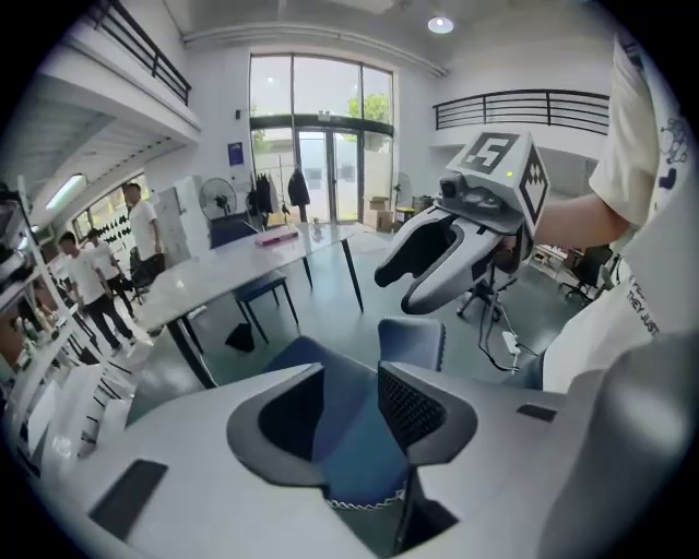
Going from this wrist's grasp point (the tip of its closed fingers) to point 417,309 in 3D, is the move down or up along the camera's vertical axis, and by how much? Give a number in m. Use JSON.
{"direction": "up", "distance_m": 0.032}

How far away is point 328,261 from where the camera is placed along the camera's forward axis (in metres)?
2.513

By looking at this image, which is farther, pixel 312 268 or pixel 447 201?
pixel 312 268

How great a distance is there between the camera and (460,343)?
1166 mm

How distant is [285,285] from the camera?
127.4 cm

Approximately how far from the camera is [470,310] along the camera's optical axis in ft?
4.758

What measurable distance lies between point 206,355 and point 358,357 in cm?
129.1

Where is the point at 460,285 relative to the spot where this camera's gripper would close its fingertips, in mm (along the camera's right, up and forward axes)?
(76, 50, 2)

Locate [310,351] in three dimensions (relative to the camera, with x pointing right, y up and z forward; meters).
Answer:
(-0.161, -0.292, 0.650)

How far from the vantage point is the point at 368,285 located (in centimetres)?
195.1

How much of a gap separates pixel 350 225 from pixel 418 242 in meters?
4.493

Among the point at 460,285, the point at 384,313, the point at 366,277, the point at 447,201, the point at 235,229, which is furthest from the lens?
the point at 366,277

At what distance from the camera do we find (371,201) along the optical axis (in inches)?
152.31

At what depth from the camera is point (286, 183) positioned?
3451mm

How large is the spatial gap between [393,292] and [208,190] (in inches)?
163.41

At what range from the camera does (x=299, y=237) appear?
3.353 feet

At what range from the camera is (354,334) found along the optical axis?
4.388ft

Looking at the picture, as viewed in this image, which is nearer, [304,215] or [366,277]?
[366,277]

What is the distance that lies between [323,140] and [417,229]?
4.696 metres

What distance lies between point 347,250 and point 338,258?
4.628 ft

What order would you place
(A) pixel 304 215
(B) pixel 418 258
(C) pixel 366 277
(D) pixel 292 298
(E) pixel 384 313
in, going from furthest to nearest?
(A) pixel 304 215 > (C) pixel 366 277 > (D) pixel 292 298 > (E) pixel 384 313 > (B) pixel 418 258

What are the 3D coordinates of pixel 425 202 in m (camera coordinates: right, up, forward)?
(1.903, 1.976, 3.678)

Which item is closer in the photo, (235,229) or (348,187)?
(235,229)

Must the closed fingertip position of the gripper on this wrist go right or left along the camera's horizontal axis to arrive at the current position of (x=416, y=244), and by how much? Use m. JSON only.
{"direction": "right", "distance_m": 0.068}

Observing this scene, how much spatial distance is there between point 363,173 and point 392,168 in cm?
92.3

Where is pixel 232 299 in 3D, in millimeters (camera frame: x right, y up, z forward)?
(-1415, -221, 1747)

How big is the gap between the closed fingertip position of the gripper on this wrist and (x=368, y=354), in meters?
1.185
